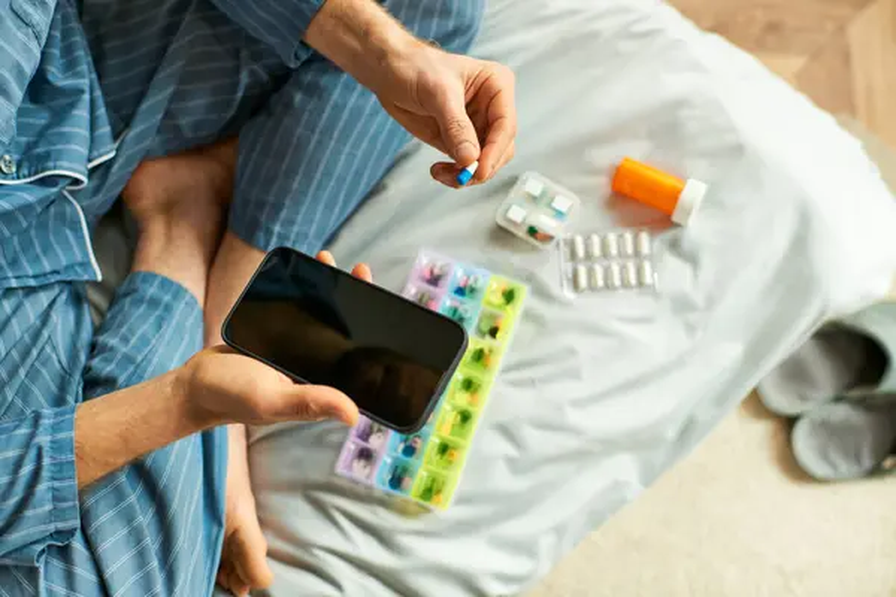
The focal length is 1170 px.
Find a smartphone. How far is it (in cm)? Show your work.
Position in the image: (347, 338)
Opposite edges: (242, 293), (448, 379)
Size in the image = √((448 − 242)² + (379 − 293)²) = 223 px
True size ≈ 14.9 cm
Depth = focal length × true size / size in the image = 1170 × 14.9 / 223 = 78.2 cm
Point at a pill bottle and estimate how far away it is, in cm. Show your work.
Position in the image: (659, 190)
Opposite edges: (616, 172), (699, 206)
Size in the image = √((699 − 616)² + (206 − 172)²) = 90 px
True size ≈ 7.0 cm
Depth = focal length × true size / size in the image = 1170 × 7.0 / 90 = 91.0 cm
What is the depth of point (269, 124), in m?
0.904
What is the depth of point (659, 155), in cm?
93.0
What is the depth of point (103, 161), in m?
0.893
